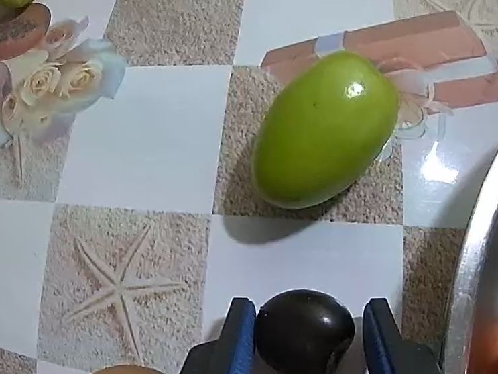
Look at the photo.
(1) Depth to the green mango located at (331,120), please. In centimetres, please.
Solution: Approximately 11.5 centimetres.
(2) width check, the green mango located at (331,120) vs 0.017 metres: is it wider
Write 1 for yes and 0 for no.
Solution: 1
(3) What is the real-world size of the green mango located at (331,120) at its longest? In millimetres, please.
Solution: It's about 52 millimetres long.
